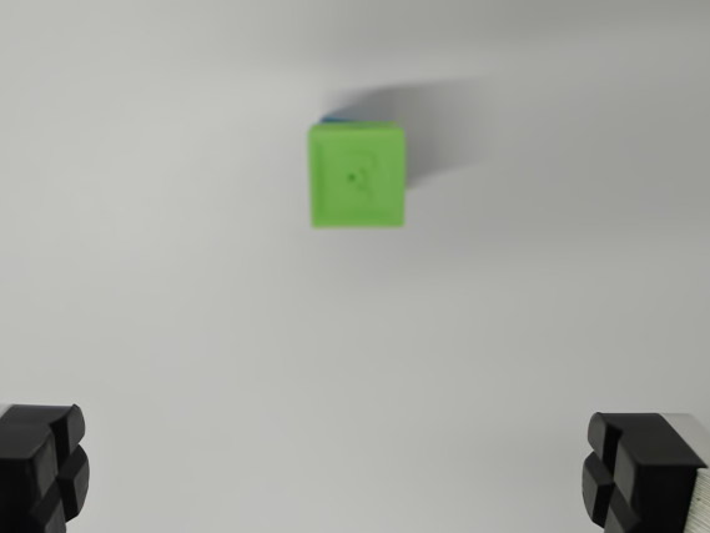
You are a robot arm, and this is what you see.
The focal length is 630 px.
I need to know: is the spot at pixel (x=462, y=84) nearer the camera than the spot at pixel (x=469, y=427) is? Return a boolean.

true

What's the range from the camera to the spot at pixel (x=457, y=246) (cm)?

47.4 cm

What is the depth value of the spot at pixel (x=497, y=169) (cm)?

45.6 cm

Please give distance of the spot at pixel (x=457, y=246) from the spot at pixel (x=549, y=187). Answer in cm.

7.8 cm

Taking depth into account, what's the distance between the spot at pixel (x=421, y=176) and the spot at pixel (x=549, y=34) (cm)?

12.7 cm

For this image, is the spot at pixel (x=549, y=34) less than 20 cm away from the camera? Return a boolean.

false

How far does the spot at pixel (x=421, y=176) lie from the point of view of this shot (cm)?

45.9 cm

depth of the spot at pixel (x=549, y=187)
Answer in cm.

46.0 cm

